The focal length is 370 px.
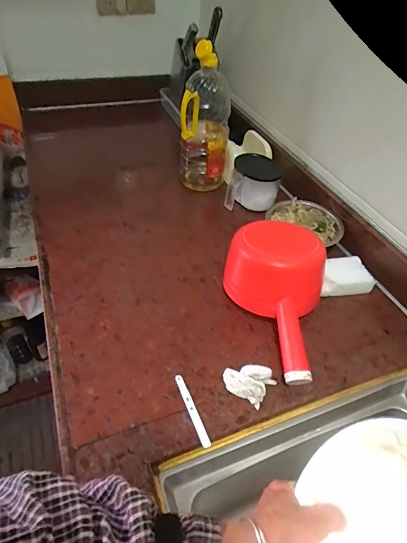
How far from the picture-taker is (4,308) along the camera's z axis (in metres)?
1.083

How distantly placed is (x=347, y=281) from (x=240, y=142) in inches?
21.54

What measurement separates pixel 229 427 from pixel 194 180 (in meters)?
0.608

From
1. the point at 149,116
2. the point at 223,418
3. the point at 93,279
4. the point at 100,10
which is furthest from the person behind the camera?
the point at 149,116

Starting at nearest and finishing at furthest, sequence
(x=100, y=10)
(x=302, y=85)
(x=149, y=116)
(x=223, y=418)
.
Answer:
(x=223, y=418), (x=302, y=85), (x=100, y=10), (x=149, y=116)

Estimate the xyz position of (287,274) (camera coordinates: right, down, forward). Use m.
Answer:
(0.130, 0.004, 0.566)

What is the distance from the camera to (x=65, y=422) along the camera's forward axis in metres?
0.478

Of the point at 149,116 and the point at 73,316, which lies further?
the point at 149,116

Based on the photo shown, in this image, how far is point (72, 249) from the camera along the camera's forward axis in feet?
2.268

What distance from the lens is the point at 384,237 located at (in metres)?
0.679

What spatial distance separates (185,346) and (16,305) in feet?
2.439

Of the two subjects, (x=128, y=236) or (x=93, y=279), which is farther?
(x=128, y=236)

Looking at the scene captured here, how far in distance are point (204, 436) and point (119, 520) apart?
8.05 inches

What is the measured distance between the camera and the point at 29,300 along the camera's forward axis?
3.546 ft

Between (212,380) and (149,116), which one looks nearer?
(212,380)

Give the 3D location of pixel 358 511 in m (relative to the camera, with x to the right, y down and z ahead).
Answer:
(0.139, 0.215, 0.327)

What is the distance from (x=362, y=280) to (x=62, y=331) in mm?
525

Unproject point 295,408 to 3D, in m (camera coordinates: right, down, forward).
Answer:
(0.129, 0.193, 0.514)

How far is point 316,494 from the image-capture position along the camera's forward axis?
0.344 m

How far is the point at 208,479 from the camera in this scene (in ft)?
1.550

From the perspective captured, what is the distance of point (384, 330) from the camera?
2.022 feet

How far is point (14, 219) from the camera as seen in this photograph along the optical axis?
0.942 m

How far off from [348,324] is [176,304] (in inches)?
11.66
